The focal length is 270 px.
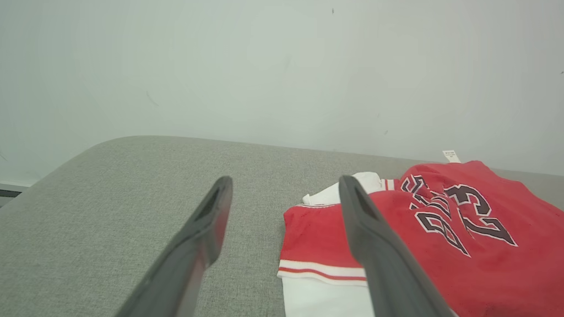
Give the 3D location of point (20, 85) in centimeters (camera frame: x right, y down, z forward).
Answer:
(-64.9, -18.4, 64.4)

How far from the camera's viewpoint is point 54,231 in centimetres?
26.3

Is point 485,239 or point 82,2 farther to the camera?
point 82,2

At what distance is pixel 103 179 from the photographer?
0.355 meters

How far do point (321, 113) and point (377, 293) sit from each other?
2.025 feet

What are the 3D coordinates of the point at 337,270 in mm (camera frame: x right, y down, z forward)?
(49, 100, 230)

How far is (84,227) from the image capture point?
0.269m

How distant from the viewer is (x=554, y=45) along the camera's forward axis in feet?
1.935

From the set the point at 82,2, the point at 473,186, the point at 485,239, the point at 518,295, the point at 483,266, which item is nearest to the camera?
the point at 518,295

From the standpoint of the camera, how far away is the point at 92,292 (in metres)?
0.208

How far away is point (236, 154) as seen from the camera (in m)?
0.443

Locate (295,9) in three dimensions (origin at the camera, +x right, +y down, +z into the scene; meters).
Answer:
(0.029, -0.314, 0.578)

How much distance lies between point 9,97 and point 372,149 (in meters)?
0.939

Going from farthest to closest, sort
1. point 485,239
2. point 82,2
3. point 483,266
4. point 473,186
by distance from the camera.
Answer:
point 82,2
point 473,186
point 485,239
point 483,266

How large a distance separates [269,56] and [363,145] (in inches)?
12.57

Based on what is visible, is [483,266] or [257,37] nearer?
[483,266]

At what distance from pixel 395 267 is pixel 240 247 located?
0.698 feet

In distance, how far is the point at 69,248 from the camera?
9.61 inches

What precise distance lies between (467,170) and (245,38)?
1.676ft

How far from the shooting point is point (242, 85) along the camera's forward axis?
2.095 feet

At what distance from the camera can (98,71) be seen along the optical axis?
0.631m

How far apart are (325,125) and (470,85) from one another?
0.350m

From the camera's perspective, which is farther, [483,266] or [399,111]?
[399,111]
